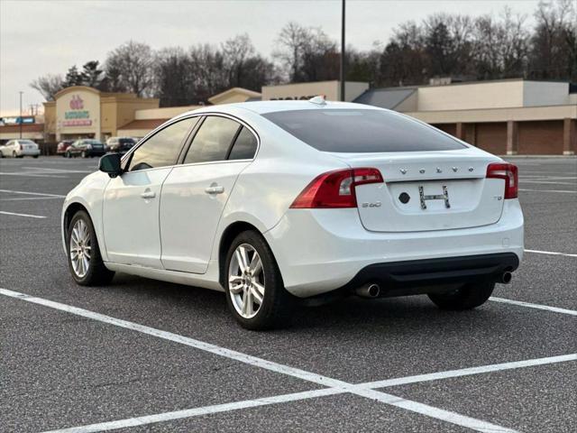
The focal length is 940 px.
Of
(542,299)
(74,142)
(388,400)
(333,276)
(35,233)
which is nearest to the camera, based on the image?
(388,400)

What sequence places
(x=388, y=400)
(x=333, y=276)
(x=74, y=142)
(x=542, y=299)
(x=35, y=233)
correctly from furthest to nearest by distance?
(x=74, y=142)
(x=35, y=233)
(x=542, y=299)
(x=333, y=276)
(x=388, y=400)

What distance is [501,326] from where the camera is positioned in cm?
660

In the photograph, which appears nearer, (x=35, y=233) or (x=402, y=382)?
(x=402, y=382)

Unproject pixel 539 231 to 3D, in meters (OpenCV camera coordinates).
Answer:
(3.48, 0.21, 13.09)

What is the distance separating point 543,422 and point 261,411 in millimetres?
1308

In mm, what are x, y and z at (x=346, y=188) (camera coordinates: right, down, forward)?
(367, -179, 5949)

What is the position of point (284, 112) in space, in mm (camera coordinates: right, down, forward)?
(-30, -772, 6992)

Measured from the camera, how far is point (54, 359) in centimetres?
564

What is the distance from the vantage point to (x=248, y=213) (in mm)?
6336

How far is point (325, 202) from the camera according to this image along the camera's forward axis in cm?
593

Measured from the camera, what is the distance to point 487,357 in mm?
5641

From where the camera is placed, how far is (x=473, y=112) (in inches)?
2751

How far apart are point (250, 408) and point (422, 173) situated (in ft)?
7.36

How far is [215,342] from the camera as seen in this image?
6.12 meters

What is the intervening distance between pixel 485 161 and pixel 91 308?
3211 millimetres

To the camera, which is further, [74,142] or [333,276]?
[74,142]

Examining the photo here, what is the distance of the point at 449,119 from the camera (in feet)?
235

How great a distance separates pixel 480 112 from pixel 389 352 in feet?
215

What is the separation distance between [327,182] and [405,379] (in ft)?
4.65

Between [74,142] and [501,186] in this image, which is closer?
[501,186]

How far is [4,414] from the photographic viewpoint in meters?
4.50

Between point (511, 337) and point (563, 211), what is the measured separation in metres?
10.7
